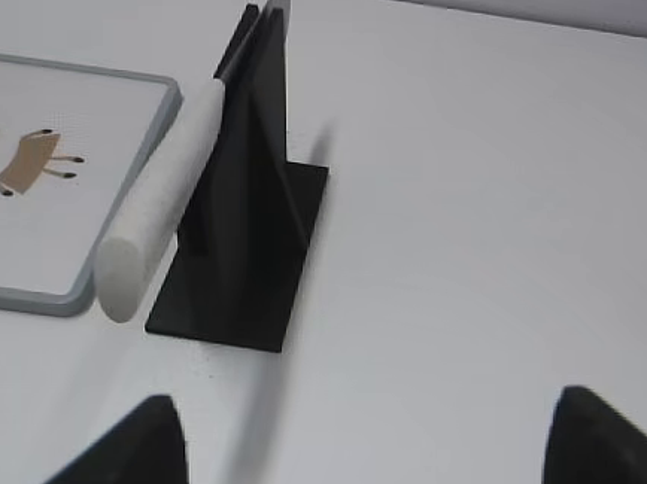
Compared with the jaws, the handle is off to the left.
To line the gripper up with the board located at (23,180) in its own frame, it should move 21.6 cm to the left and 5.3 cm down.
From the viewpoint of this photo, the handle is 26.3 cm away.
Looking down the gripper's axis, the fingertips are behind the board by 36.7 cm.
